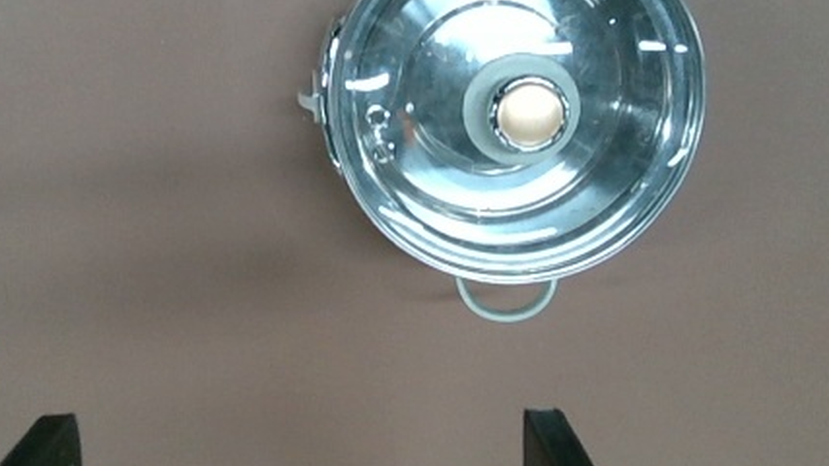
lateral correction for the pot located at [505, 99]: right
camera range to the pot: 16.9 inches
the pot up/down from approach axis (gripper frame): up by 2.3 inches
